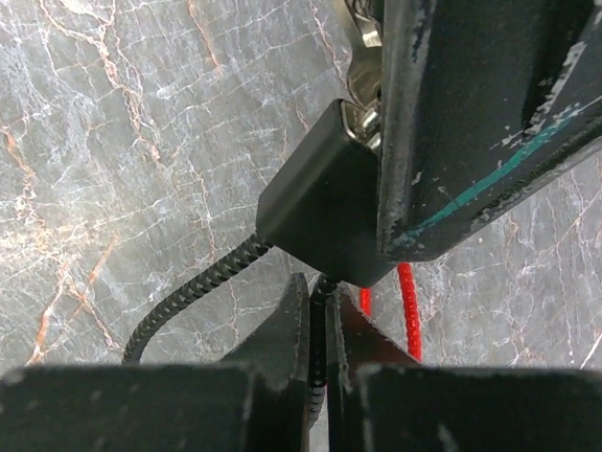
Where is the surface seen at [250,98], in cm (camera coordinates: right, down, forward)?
(-2.1, -5.4, 19.6)

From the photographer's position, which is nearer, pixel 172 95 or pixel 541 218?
pixel 172 95

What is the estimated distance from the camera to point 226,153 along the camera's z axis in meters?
0.198

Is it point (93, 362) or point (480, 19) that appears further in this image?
point (93, 362)

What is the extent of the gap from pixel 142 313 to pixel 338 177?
0.144 metres

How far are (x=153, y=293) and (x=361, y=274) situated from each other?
12.5 centimetres

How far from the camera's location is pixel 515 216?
24.7cm

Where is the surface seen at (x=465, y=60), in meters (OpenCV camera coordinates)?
(0.023, -0.023, 0.062)

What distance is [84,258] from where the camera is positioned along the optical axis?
192 mm

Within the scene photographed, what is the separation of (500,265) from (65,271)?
0.720ft

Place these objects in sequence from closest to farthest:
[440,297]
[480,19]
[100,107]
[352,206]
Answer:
[480,19] < [352,206] < [100,107] < [440,297]

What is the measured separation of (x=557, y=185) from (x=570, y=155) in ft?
0.672

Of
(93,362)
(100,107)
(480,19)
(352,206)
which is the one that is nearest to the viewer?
(480,19)

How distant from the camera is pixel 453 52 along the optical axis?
61 mm

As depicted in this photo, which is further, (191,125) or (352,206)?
(191,125)

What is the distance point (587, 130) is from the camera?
0.234 ft

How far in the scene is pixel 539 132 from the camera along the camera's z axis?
0.071 meters

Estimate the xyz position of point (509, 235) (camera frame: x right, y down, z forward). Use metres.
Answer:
(0.118, 0.006, 0.249)

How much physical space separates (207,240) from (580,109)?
16.2 centimetres

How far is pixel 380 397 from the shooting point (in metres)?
0.033

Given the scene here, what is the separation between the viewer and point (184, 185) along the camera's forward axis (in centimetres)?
19.6

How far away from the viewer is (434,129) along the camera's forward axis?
71 mm

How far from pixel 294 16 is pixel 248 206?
0.276 ft
